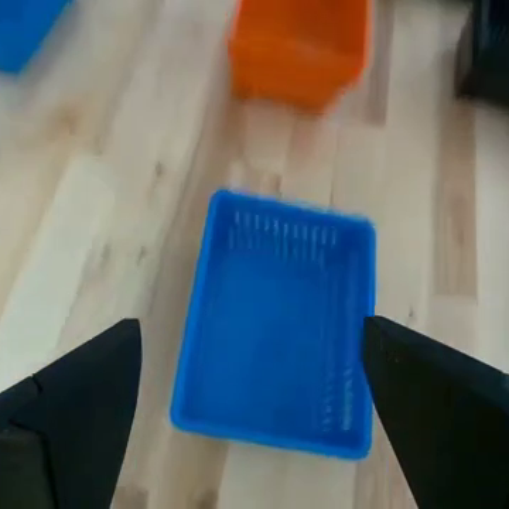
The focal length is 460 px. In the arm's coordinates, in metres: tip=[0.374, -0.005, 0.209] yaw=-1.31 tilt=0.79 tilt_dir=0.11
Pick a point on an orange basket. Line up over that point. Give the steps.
Orange basket: pixel (291, 61)
Going straight down, the gripper lands at: (186, 413)
Error right in the image ≈ 0.079 m
Error up in the image ≈ 0.268 m
Image right, in the arm's axes = (cos(yaw), sin(yaw)) = (cos(-1.31), sin(-1.31)) = (0.258, -0.966)
Image up, in the arm's axes = (-sin(yaw), cos(yaw)) = (0.966, 0.258)
Move = error right × image right + error up × image up = 0.079 × (0.258, -0.966) + 0.268 × (0.966, 0.258) = (0.279, -0.007) m
Goal = tip + move = (0.374, -0.005) + (0.279, -0.007) = (0.653, -0.012) m
Distance to move = √(0.279² + (-0.007)²) = 0.279 m
Lined up before the move (within 0.02 m)? 0.279 ≥ 0.02, so no
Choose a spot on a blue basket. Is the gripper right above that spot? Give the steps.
Blue basket: pixel (269, 386)
Going straight down, the gripper lands at: (186, 413)
Error right in the image ≈ 0.064 m
Error up in the image ≈ 0.025 m
Image right, in the arm's axes = (cos(yaw), sin(yaw)) = (cos(-1.31), sin(-1.31)) = (0.258, -0.966)
Image up, in the arm's axes = (-sin(yaw), cos(yaw)) = (0.966, 0.258)
Move = error right × image right + error up × image up = 0.064 × (0.258, -0.966) + 0.025 × (0.966, 0.258) = (0.041, -0.055) m
Goal = tip + move = (0.374, -0.005) + (0.041, -0.055) = (0.415, -0.060) m
Distance to move = √(0.041² + (-0.055)²) = 0.069 m
Lined up (within 0.02 m)? 0.069 ≥ 0.02, so no
